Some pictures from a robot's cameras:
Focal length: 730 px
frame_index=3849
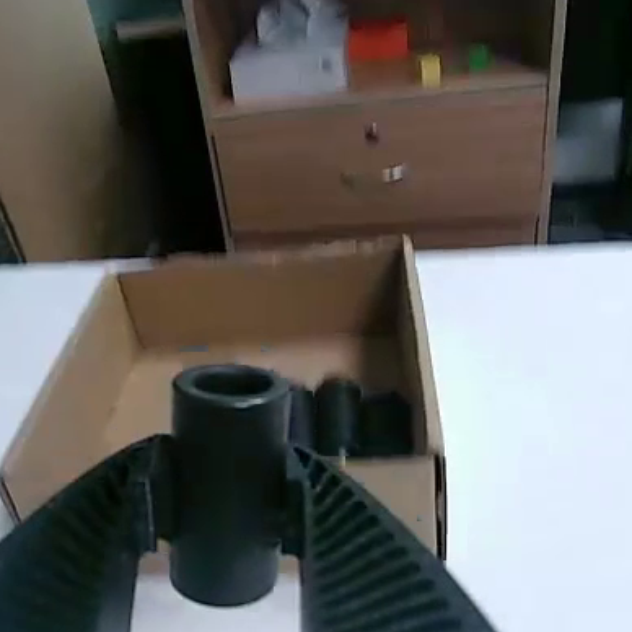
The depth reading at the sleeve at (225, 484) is 123 millimeters.
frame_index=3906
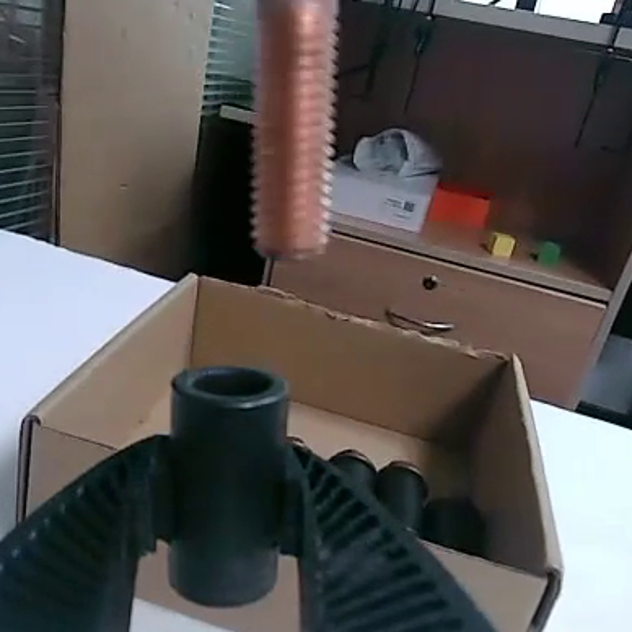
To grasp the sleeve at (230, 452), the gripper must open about 19 millimeters.
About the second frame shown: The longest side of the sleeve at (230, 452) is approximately 42 millimeters.
